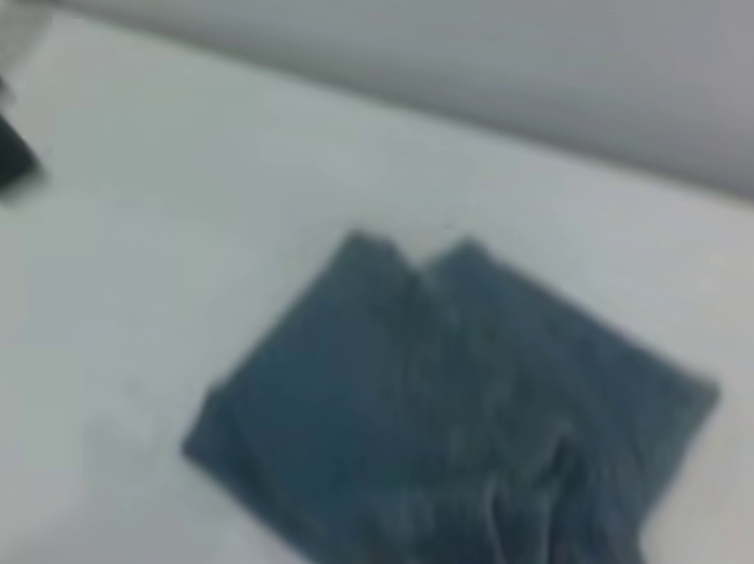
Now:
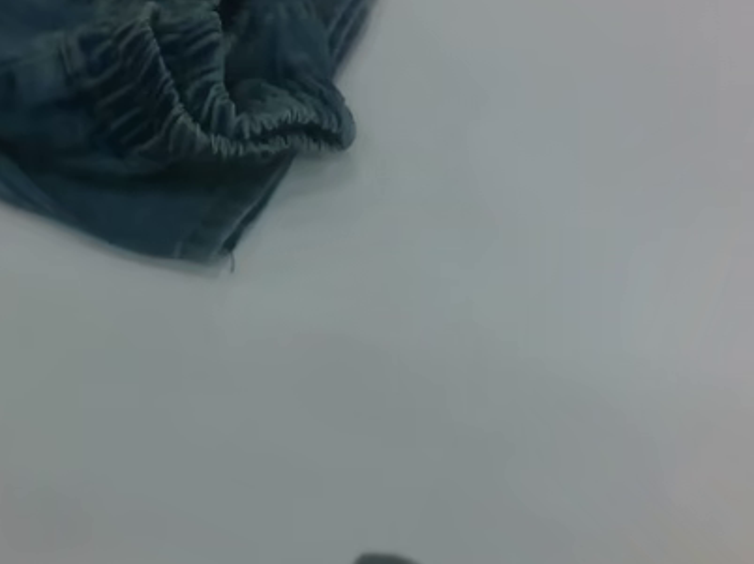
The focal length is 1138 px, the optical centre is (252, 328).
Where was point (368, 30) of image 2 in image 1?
[682, 474]
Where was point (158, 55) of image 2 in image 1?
[495, 543]
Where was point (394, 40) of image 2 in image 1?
[705, 488]
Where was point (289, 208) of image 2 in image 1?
out of view
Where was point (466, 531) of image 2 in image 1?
out of view
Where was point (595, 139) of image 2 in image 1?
out of view
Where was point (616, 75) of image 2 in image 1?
out of view
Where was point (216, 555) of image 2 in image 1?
out of view
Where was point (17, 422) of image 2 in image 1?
out of view
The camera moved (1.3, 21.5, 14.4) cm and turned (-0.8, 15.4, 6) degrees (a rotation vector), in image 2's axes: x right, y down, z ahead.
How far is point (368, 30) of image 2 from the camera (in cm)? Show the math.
Same point in image 1: (682, 474)
Lens distortion: small
With the camera's turn undone = (682, 474) rotated by (0.8, -15.4, -6) degrees = (369, 422)
Disparity in y = 422 − 30 = 392 px
Pixels from centre = 422 − 328 = 94 px
Depth = (focal length × move down − pixels from centre × move ahead) / disparity = (1138 × 21.5 − 94 × 14.4) / 392 = (24467 − 1353.6) / 392 = 23113.4 / 392 = 59.0 cm
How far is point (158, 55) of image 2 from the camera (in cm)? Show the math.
Same point in image 1: (495, 543)
Lens distortion: small
With the camera's turn undone = (495, 543) rotated by (0.8, -15.4, -6) degrees = (205, 512)
Disparity in y = 512 − 55 = 457 px
Pixels from centre = 512 − 328 = 184 px
Depth = (focal length × move down − pixels from centre × move ahead) / disparity = (1138 × 21.5 − 184 × 14.4) / 457 = (24467 − 2649.6) / 457 = 21817.4 / 457 = 47.7 cm
